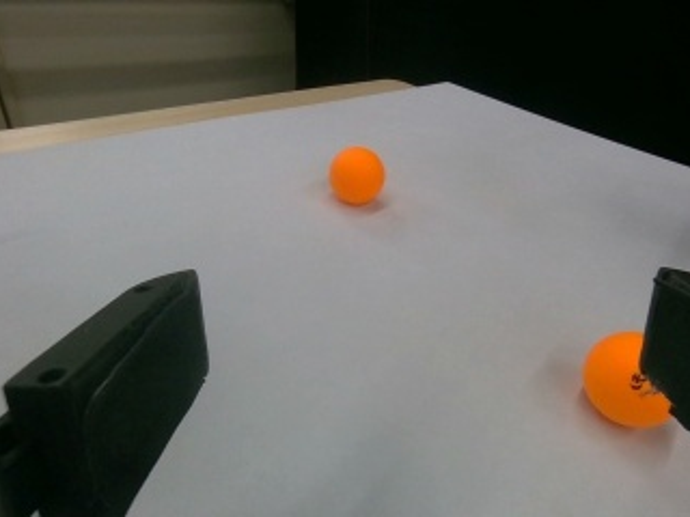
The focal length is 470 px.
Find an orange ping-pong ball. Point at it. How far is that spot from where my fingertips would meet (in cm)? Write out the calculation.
Where the fingertips would meet: pixel (415, 289), depth ≈ 11.4 cm
Orange ping-pong ball: pixel (622, 393), depth ≈ 18.7 cm
Ahead = object depth - fingertip depth = 18.7 - 11.4 = 7.3 cm
Right of the fingertips ≈ 8.9 cm
Down from the fingertips ≈ 4.7 cm
Total distance = sqrt(ahead^2 + right^2 + down^2) = sqrt(7.3^2 + 8.9^2 + 4.7^2) = 12.4 cm
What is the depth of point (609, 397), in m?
0.191
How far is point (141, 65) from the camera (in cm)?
137.5
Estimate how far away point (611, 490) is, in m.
0.182
